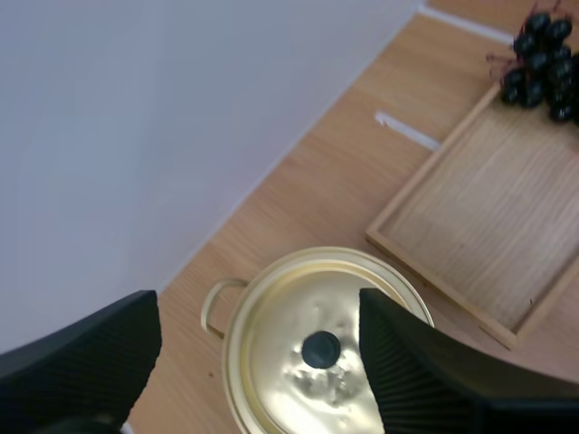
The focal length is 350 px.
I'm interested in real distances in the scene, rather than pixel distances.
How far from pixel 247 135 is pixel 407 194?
0.651ft

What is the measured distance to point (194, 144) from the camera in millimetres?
321

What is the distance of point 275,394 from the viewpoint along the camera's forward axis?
30.2 cm

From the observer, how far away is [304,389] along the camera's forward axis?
0.295 m

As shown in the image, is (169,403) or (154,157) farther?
(169,403)

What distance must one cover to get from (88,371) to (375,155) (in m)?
0.419

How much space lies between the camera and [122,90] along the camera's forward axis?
0.247m

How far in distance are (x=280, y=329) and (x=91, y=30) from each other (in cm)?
27.0

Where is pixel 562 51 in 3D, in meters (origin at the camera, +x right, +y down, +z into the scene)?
(0.269, -0.162, 0.352)

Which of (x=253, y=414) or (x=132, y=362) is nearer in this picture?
(x=132, y=362)

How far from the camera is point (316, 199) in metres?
0.454

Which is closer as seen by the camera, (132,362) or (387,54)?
(132,362)

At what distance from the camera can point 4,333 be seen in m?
0.293

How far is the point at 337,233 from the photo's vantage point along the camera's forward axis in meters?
0.424

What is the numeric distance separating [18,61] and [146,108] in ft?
0.272

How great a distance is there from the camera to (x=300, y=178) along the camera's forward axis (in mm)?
475

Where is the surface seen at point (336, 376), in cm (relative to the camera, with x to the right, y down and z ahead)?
(3.5, 13.5, 28.7)

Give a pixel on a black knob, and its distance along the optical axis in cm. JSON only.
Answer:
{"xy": [321, 349], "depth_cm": 27.9}
